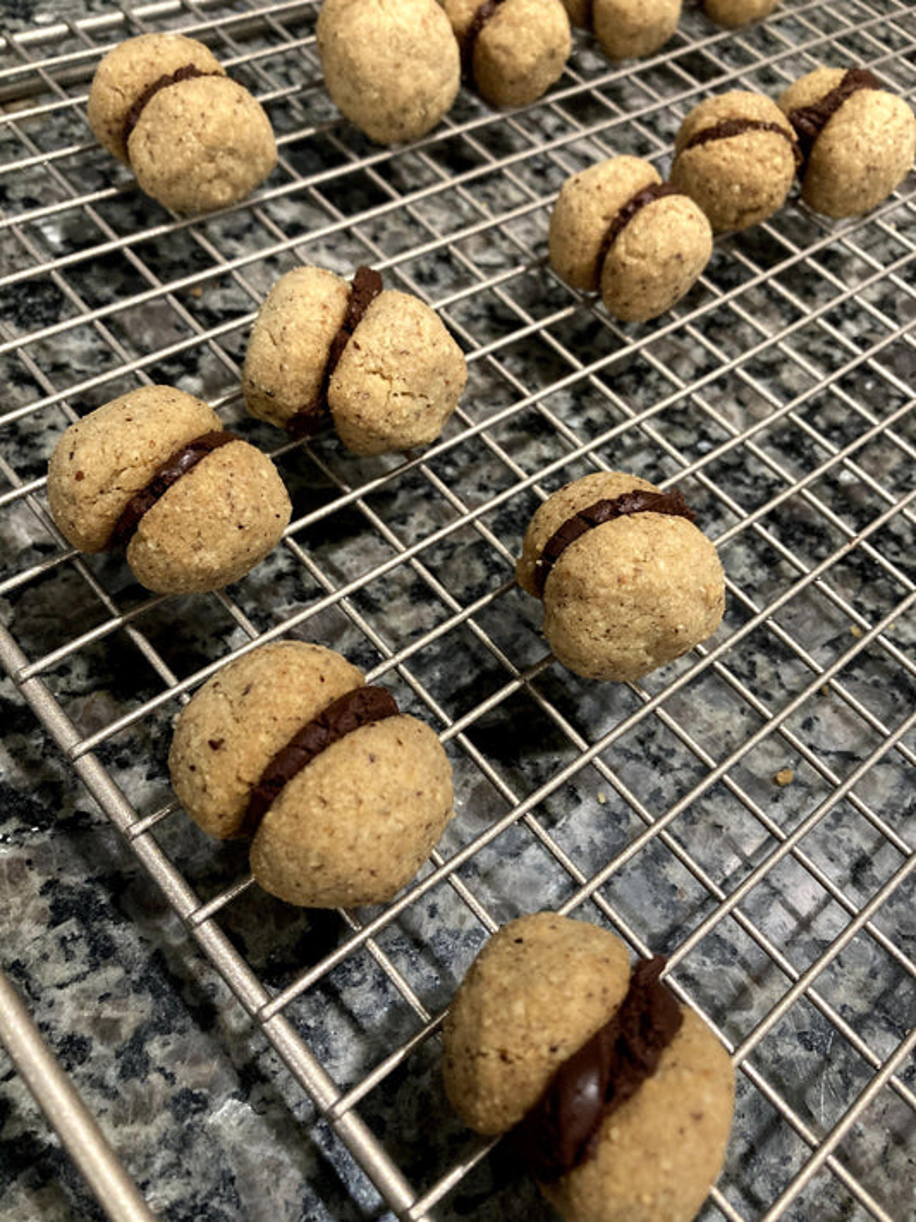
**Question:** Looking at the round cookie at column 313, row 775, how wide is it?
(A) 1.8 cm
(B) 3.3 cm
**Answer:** (B)

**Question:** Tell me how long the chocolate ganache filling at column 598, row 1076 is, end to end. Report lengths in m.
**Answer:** 0.027 m

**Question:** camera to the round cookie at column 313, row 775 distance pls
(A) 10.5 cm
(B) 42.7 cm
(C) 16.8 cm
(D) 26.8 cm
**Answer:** (C)

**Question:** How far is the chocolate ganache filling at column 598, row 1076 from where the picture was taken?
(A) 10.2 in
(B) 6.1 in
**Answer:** (B)

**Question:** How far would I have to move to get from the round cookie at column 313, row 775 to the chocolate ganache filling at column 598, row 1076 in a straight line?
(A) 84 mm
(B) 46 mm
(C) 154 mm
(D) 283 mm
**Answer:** (B)

